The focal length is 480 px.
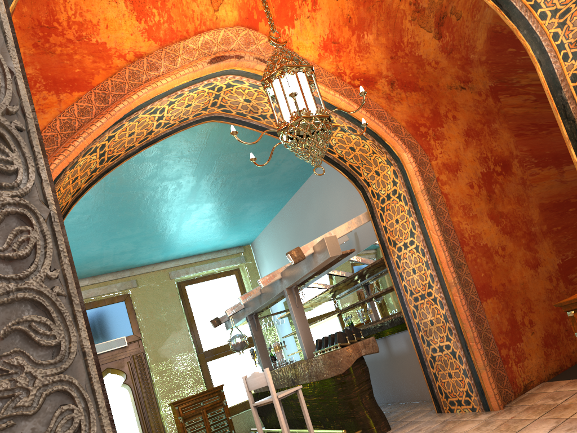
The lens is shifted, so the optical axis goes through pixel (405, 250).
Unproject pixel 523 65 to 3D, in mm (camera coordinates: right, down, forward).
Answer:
(1845, -2945, 7611)

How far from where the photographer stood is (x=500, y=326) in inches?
230

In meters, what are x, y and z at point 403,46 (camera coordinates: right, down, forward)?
(-0.06, -2.63, 6.17)

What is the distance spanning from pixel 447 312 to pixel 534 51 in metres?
2.99

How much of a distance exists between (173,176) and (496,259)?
4865 millimetres

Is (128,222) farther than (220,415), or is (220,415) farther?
(220,415)

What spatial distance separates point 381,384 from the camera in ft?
28.0

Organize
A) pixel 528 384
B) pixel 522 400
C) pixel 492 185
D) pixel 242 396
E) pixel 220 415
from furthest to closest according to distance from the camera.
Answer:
1. pixel 242 396
2. pixel 220 415
3. pixel 492 185
4. pixel 528 384
5. pixel 522 400

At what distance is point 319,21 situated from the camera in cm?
539

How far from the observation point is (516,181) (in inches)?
267

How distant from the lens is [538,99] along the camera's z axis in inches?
301

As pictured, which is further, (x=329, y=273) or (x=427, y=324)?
(x=329, y=273)

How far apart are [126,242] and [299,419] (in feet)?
15.8

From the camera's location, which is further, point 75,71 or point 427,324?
point 427,324

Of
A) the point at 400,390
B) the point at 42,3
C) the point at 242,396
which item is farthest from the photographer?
the point at 242,396

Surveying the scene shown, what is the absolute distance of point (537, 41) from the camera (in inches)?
159

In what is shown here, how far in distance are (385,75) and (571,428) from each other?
14.8ft

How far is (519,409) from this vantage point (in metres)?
5.15

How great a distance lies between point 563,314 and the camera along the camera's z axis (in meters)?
6.48

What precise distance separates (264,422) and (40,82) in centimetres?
737

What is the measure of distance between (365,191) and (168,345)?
7.07m

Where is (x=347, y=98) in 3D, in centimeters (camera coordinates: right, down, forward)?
(-68, -175, 552)

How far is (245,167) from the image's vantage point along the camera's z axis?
25.2 feet
